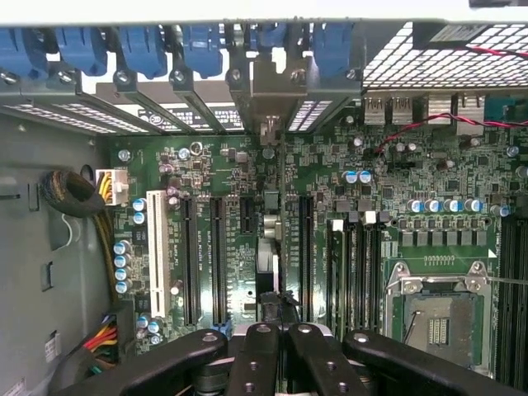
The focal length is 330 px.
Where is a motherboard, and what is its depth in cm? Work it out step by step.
Position in the image: (378, 238)
Edge pixels: (115, 228), (521, 252)
Span in pixels = √((521 − 115)² + (252 − 228)²) = 407 px
Actual span ≈ 28.7 cm
Distance = focal length × actual span / span in pixels = 330 × 28.7 / 407 = 23.3 cm
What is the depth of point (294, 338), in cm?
10.2
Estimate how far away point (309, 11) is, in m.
0.074
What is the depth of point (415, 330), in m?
0.232
